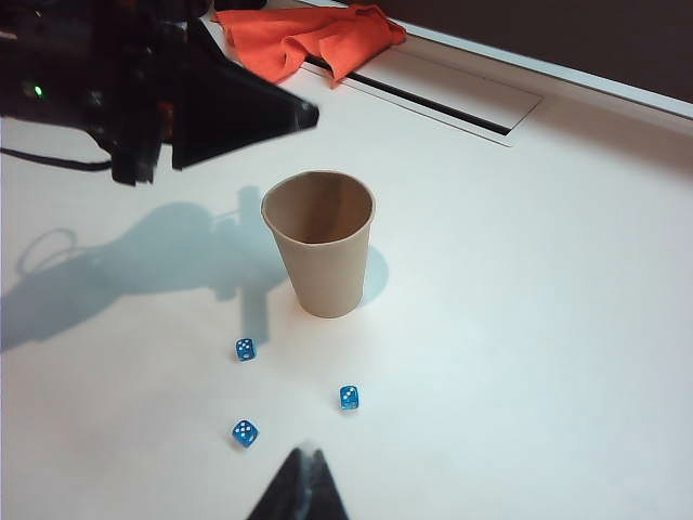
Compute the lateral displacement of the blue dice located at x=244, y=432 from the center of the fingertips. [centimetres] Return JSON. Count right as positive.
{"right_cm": -6.2}
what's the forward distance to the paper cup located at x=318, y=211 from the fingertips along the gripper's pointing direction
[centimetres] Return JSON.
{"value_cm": 27.3}
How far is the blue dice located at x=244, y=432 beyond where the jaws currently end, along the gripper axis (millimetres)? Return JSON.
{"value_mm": 144}
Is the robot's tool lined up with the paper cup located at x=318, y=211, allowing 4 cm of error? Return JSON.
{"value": false}
